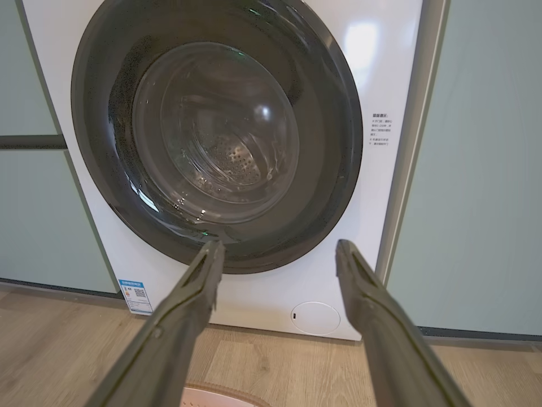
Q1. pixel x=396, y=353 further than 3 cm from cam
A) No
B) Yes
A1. B

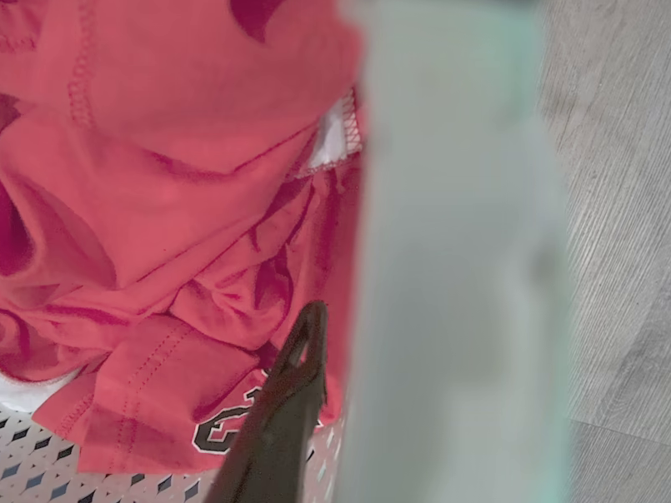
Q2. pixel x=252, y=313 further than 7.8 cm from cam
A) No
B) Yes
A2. B

